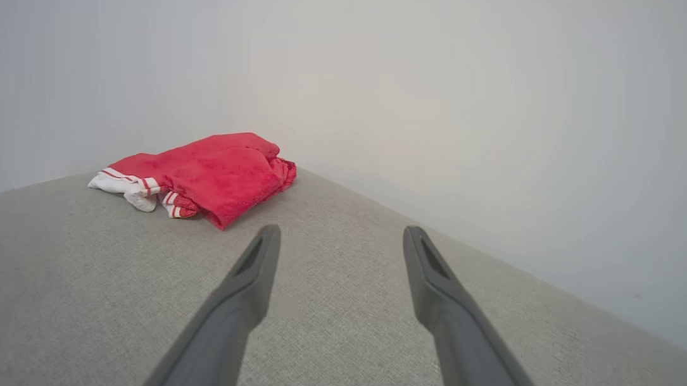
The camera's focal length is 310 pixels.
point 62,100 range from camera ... 0.763 metres
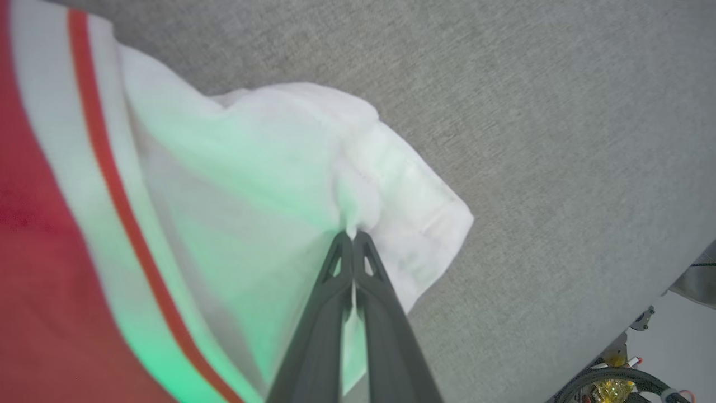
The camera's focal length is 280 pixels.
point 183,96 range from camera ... 0.079 metres
